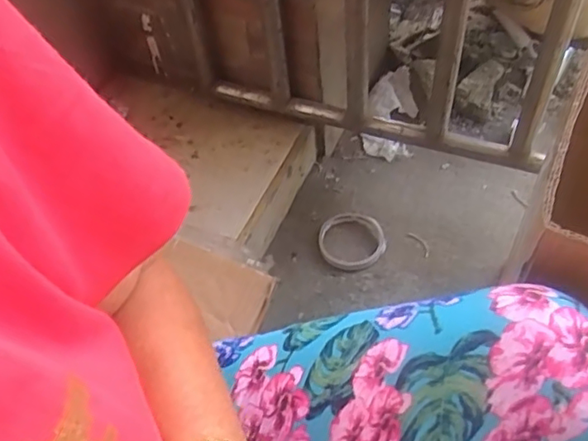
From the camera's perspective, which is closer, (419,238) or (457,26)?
(457,26)

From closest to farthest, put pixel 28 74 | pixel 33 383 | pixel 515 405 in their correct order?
pixel 33 383 → pixel 28 74 → pixel 515 405

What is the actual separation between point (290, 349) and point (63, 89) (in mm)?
196

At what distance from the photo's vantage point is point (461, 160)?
30.97 inches

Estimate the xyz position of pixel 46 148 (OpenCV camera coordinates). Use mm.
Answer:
(-84, -25, 209)

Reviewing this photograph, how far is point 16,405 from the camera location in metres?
0.16

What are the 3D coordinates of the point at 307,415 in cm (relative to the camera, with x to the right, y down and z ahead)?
(0.8, 10.4, 30.3)

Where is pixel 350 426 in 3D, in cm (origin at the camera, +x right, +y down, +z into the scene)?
(2.9, 10.5, 28.9)

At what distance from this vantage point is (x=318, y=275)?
70.7 cm

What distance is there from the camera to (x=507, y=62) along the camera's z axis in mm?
882

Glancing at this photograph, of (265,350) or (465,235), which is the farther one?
(465,235)

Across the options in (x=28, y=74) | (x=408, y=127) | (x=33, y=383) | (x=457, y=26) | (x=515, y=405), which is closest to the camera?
(x=33, y=383)

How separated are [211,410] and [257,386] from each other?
8.5 cm

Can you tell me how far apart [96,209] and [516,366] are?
0.653 feet

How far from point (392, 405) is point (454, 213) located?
502mm

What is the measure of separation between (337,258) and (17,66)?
0.54 metres

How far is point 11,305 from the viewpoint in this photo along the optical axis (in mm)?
179

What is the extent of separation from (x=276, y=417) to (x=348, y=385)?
46 millimetres

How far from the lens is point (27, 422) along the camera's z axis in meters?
0.17

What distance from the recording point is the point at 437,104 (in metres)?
0.64

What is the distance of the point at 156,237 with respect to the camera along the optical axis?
26.0 cm

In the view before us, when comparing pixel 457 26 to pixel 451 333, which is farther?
pixel 457 26

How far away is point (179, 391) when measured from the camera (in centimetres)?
25.2
